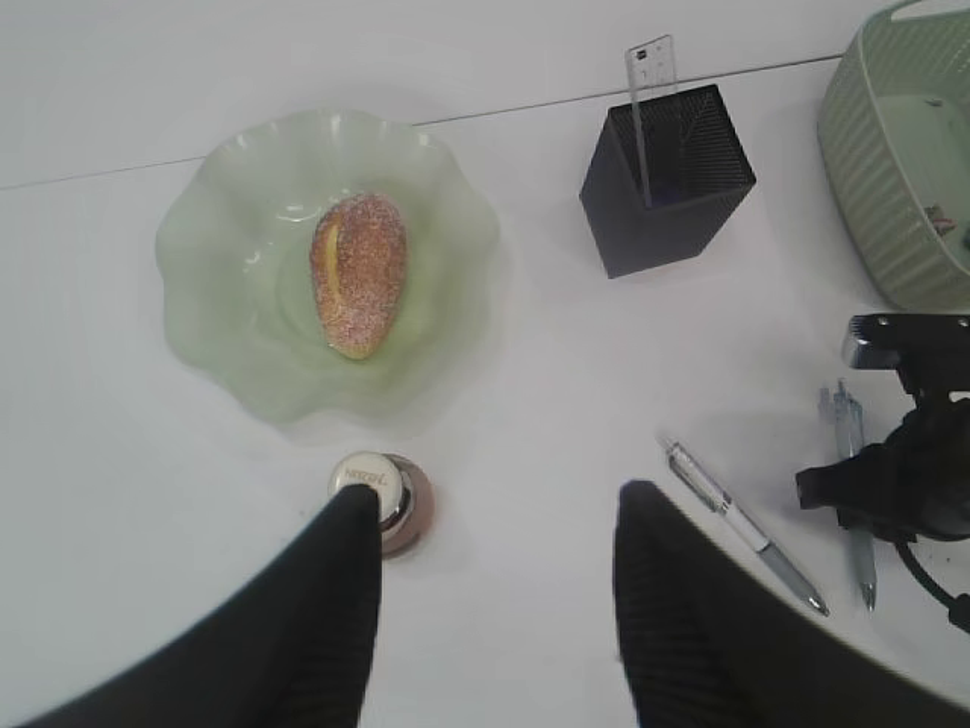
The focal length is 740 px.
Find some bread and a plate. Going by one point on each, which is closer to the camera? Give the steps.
Bread: pixel (358, 254), depth ~ 47.0 cm
Plate: pixel (234, 241), depth ~ 51.9 cm
Compare the depths: 47.0 < 51.9
Closer to the camera: bread
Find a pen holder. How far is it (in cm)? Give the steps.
Position in the image: (702, 175)
Edges: (645, 102), (686, 257)
Apparent span = sqrt((686 - 645)**2 + (257 - 102)**2) = 160 px
Real span ~ 11.5 cm
Distance from the camera = focal length * real span / apparent span = 740 * 11.5 / 160 = 53.2 cm
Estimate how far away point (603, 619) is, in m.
0.473
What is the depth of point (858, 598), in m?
0.484
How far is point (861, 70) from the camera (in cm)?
50.2
